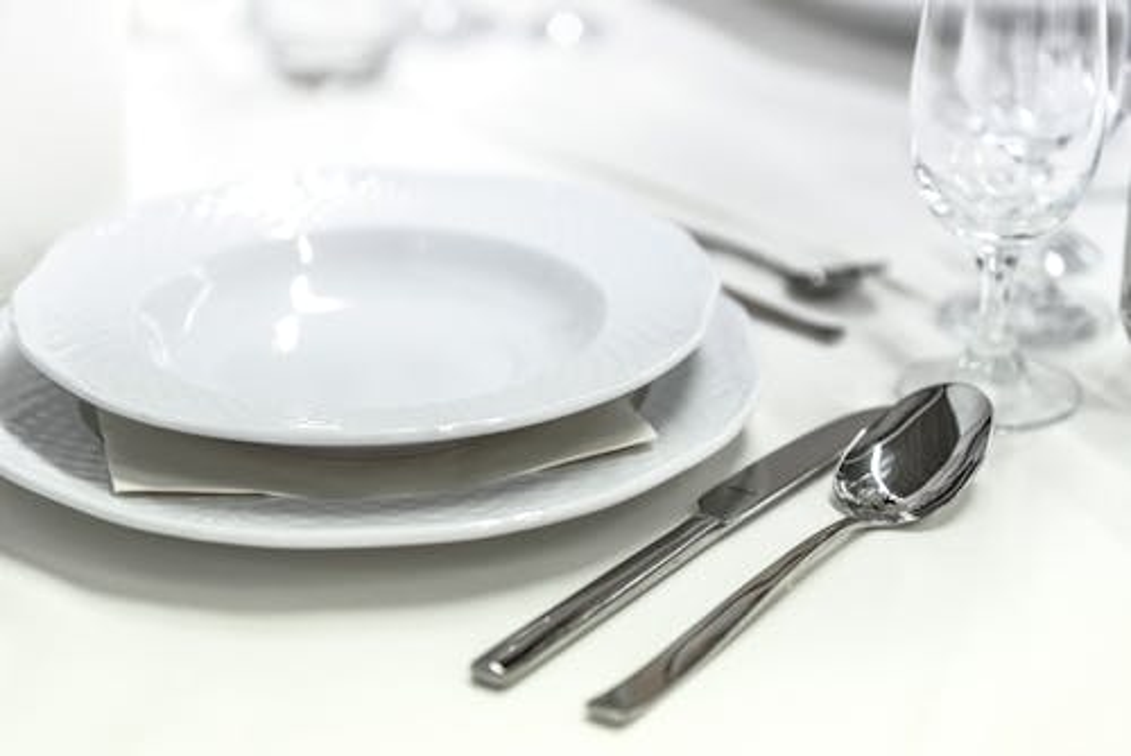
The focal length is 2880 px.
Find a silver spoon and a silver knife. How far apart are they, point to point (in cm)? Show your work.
Silver spoon: pixel (865, 501), depth: about 85.3 cm
Silver knife: pixel (670, 548), depth: about 81.9 cm
Difference across the image: about 6.0 cm
Depth difference = 85.3 - 81.9 = 3.4 cm
Distance = sqrt(difference across the image^2 + depth difference^2) = sqrt(6.0^2 + 3.4^2) = 6.9 cm
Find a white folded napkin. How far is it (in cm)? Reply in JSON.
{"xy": [356, 469], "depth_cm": 83.0}
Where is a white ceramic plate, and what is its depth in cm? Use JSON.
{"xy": [367, 306], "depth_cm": 96.2}
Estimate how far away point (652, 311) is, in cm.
89.5
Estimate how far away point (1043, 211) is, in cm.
92.3
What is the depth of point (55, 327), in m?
0.866
